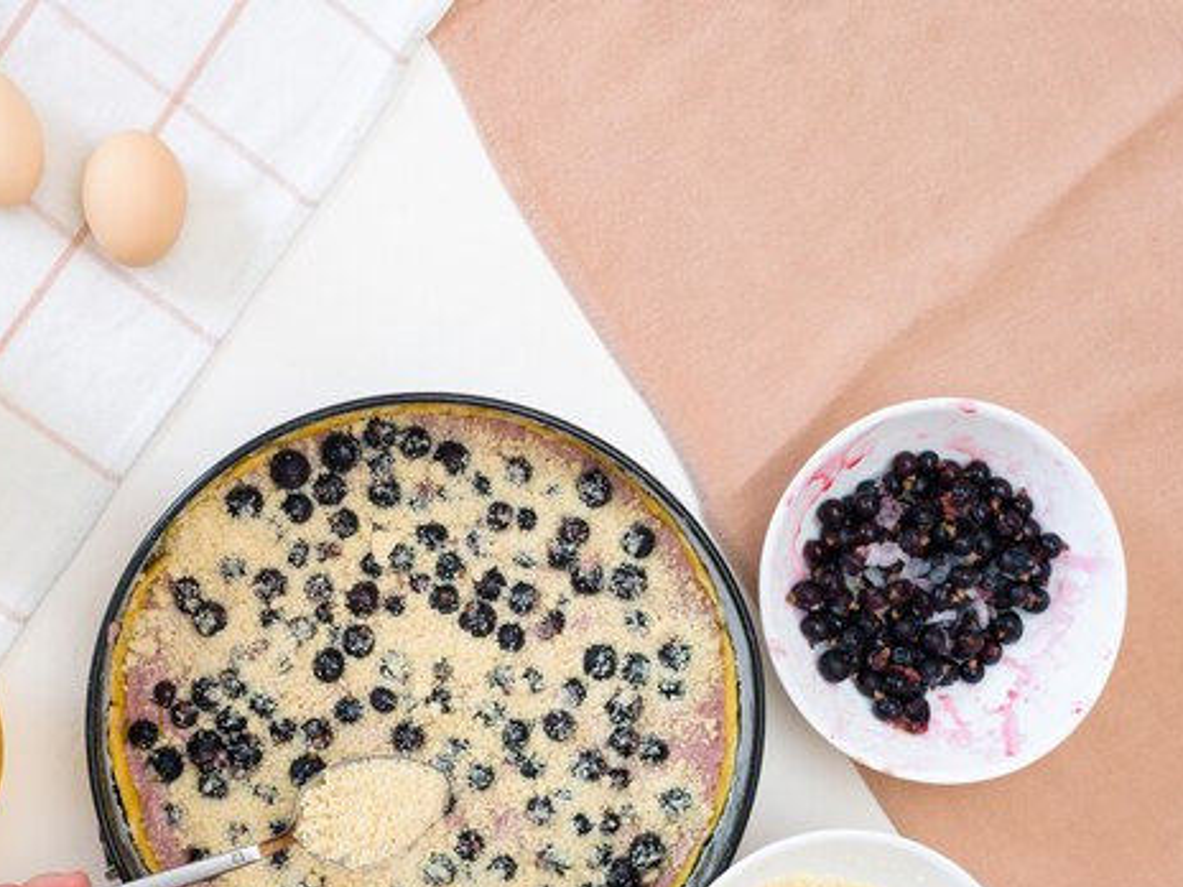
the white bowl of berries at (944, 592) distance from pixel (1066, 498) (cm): 6
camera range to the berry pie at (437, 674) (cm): 93
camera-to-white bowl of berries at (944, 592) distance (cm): 94
